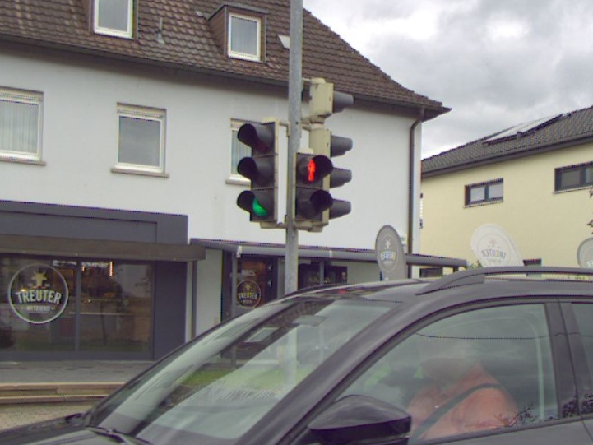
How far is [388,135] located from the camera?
21.1 meters

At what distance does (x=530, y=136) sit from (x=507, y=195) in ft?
6.77

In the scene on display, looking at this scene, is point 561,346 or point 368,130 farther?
point 368,130

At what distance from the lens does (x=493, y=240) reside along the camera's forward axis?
45.4 ft

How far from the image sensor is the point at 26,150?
17115mm

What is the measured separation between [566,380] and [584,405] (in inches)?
3.9

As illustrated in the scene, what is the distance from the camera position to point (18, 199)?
16.8m

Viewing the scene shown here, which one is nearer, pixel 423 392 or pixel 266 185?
pixel 423 392

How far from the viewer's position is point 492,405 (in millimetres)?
2729

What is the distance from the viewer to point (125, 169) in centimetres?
1782

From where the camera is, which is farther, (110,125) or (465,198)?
(465,198)

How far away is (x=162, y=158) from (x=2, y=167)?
11.2 feet

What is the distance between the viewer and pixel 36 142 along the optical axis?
1707 centimetres

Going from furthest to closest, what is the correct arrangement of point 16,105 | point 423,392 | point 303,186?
point 16,105 > point 303,186 > point 423,392

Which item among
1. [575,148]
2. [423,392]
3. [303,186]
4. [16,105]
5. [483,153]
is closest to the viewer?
[423,392]

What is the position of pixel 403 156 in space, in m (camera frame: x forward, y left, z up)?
(21.29, -2.80, 1.62)

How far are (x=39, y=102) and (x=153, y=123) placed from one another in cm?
295

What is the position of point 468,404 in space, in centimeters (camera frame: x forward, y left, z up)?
(273, -59, -60)

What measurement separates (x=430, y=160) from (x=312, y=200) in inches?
990

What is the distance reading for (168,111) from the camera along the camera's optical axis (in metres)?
18.5

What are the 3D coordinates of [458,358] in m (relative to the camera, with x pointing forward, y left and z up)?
(2.92, -0.59, -0.48)

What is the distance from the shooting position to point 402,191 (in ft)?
69.3

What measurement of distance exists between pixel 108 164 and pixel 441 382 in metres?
15.6
